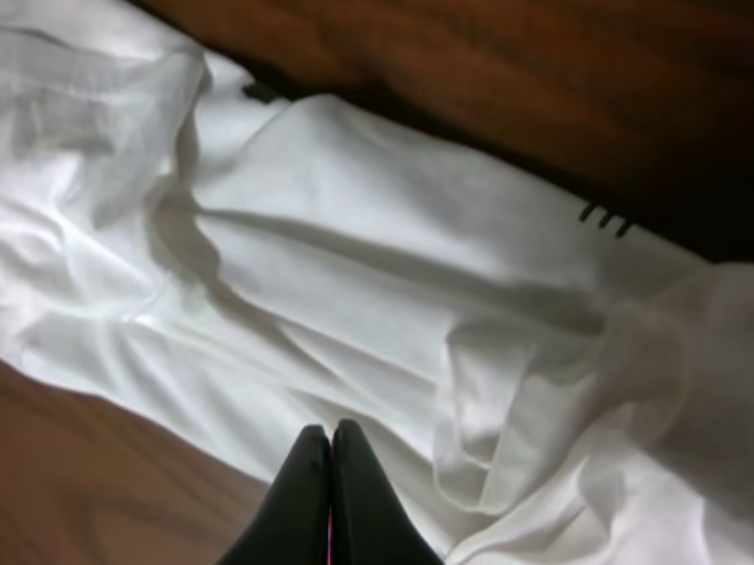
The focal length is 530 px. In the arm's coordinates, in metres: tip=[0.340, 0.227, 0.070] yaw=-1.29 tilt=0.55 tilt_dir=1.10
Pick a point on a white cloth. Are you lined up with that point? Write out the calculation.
White cloth: at (247, 265)
Spot straight below the gripper: (416, 383)
Error right in the picture ≈ -0.055 m
Error up in the picture ≈ 0.032 m
Picture right, in the arm's axes = (cos(yaw), sin(yaw)) = (cos(-1.29), sin(-1.29)) = (0.277, -0.961)
Picture up, in the arm's axes = (-sin(yaw), cos(yaw)) = (0.961, 0.277)
Move = error right × picture right + error up × picture up = -0.055 × (0.277, -0.961) + 0.032 × (0.961, 0.277) = (0.016, 0.062) m
Target = tip + move = (0.340, 0.227) + (0.016, 0.062) = (0.356, 0.289) m
Length of the move = √(0.016² + 0.062²) = 0.064 m
Lined up (within 0.02 m)? 0.064 ≥ 0.02, so no
